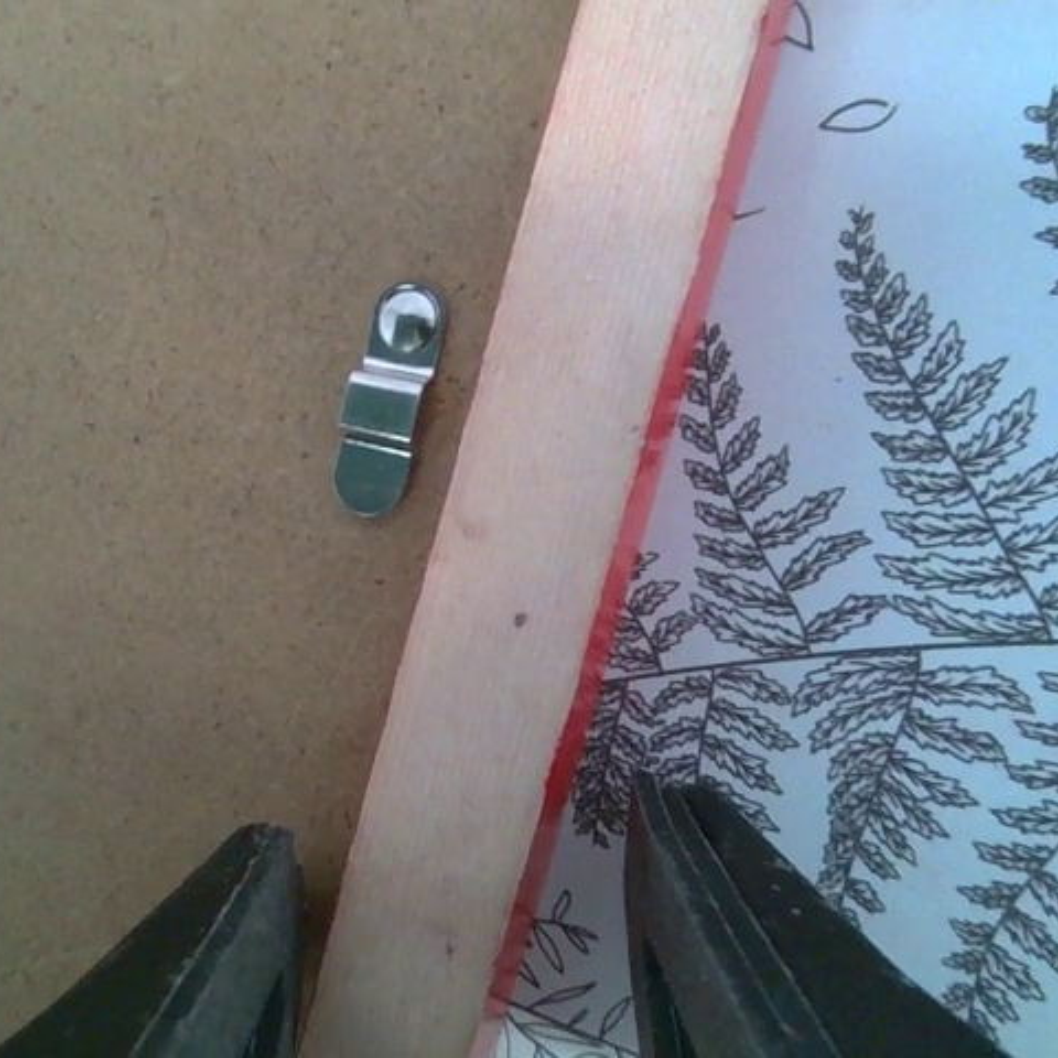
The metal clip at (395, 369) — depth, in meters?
Looks like 0.094 meters.

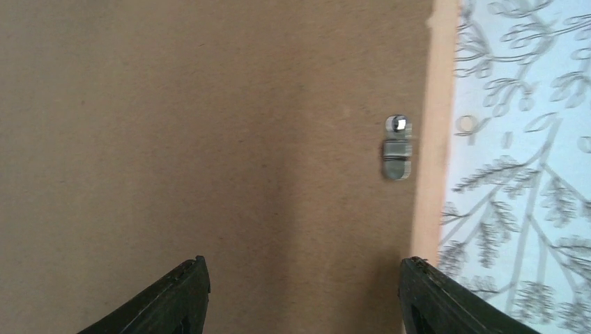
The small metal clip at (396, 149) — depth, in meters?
Looks like 0.106 meters.

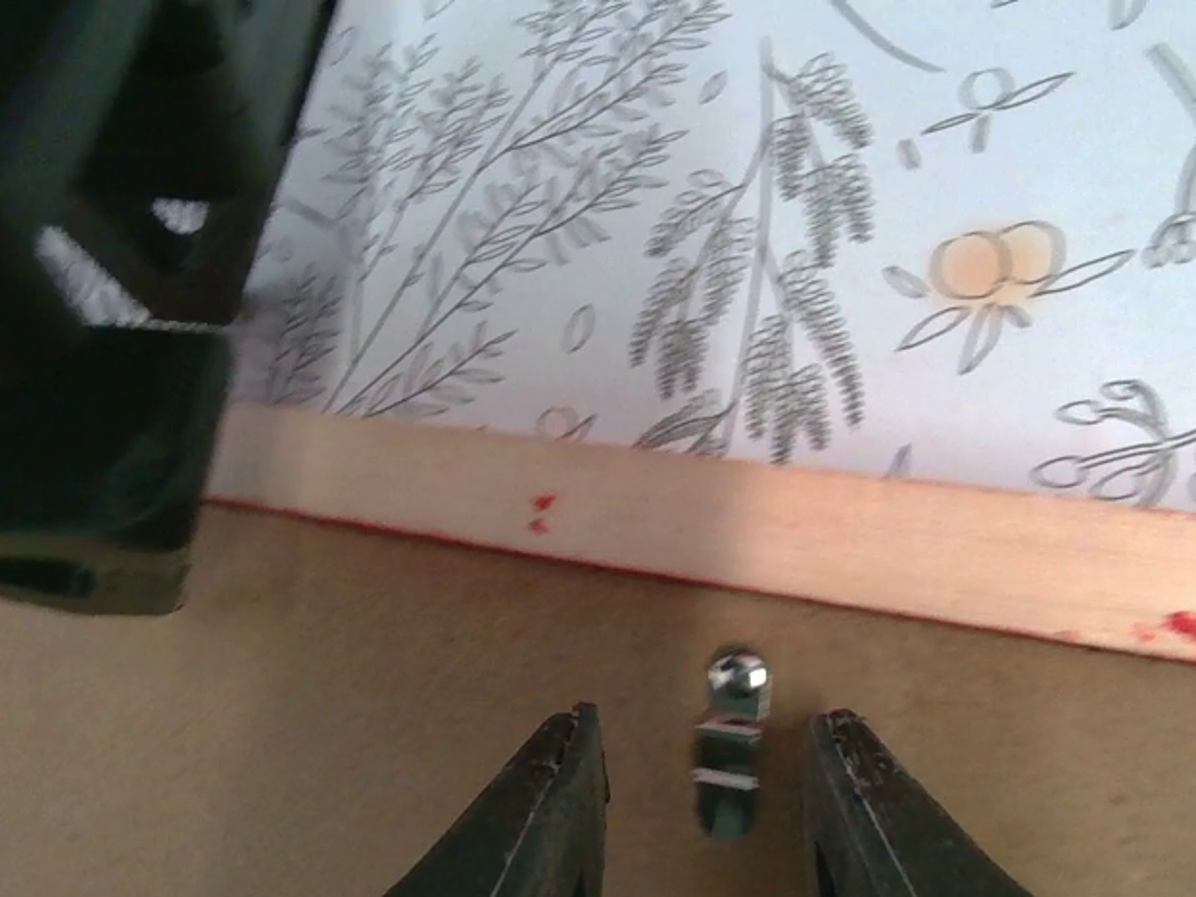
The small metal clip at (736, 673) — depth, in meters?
Looks like 0.104 meters.

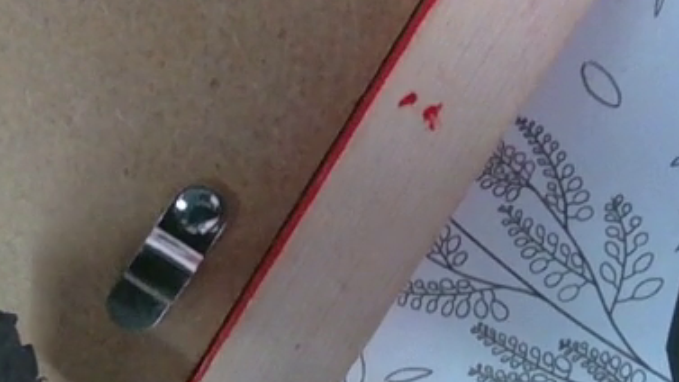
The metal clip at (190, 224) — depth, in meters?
Looks like 0.099 meters.

